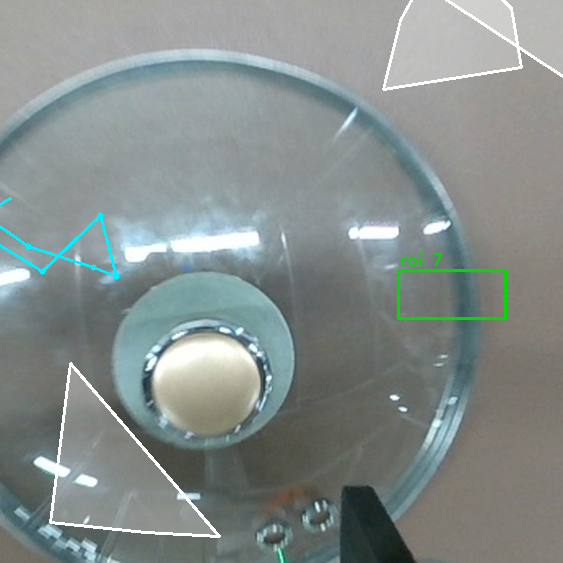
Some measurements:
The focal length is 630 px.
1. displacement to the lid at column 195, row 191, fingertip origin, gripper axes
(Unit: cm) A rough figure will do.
1 cm right, 8 cm up and 11 cm forward
